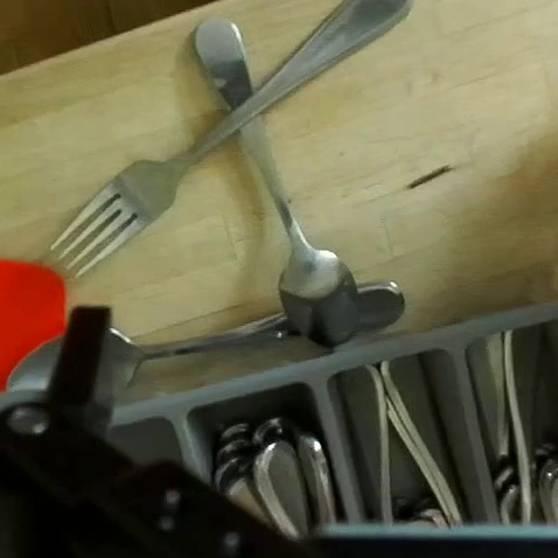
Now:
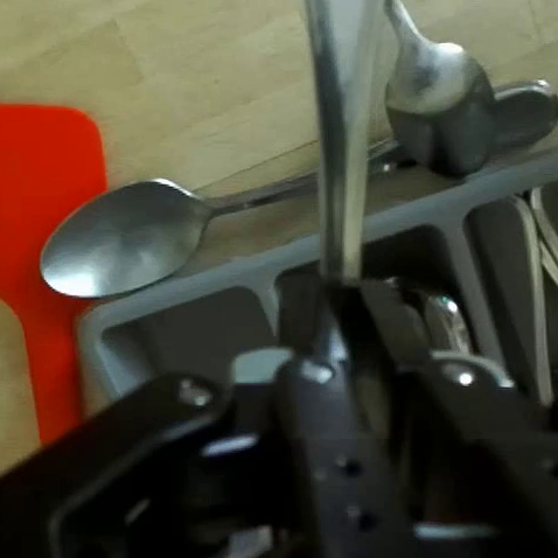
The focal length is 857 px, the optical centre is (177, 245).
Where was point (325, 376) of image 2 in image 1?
on the gripper
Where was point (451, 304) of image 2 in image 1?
[316, 443]
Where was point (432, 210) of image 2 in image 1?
[306, 372]
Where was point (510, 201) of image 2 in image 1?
[365, 369]
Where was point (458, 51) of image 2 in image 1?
[332, 257]
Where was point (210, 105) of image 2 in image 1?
[151, 275]
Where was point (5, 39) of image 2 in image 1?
[0, 210]
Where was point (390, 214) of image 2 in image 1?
[276, 372]
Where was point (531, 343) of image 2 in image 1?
[378, 477]
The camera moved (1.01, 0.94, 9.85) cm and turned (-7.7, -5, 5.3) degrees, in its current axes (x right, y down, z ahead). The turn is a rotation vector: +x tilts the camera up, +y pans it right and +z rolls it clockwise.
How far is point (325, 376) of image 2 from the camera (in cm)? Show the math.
Match in image 1: it moves with the camera, so can't triangulate
Depth by eye: about 12.8 cm
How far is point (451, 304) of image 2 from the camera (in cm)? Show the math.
Match in image 1: (316, 443)
Lens distortion: small
With the camera's turn undone = (316, 443) rotated by (7.7, 5, -5.3) degrees = (403, 310)
Shift in x = 403 - 451 = -48 px
Pixels from centre = 403 - 177 = 226 px
Depth = (focal length * move right - pixels from centre * move ahead) / shift = (857 * 1.01 - 226 * 9.85) / (-48) = (865.57 - 2226.1) / (-48) = -1360.53 / (-48) = 28.3 cm
